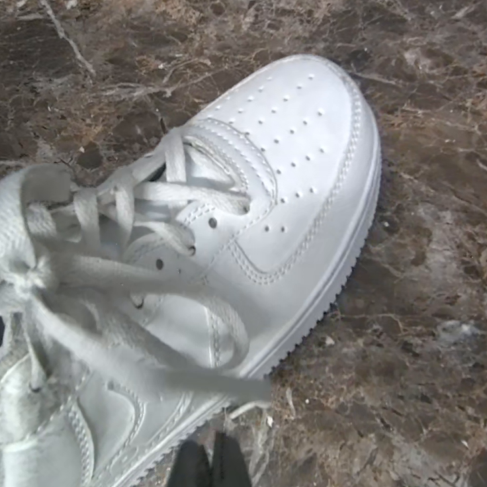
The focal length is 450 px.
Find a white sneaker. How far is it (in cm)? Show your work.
Pixel: (157, 284)
Endpoints: (12, 175), (209, 417)
Span in pixels = √((209 - 12)² + (417 - 175)²) = 312 px
Real span ≈ 11.2 cm
Depth = focal length · real span / span in pixels = 450 · 11.2 / 312 = 16.2 cm
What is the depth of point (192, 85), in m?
0.28
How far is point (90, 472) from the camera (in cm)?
14.7
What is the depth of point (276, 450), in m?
0.20
